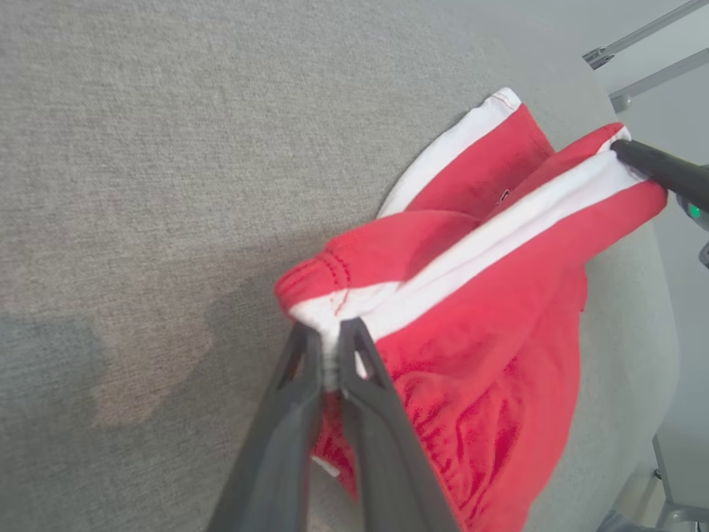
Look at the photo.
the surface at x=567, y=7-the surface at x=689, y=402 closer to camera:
The surface at x=567, y=7.
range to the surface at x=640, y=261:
0.48 meters.
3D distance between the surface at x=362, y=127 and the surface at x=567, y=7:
0.96 meters.
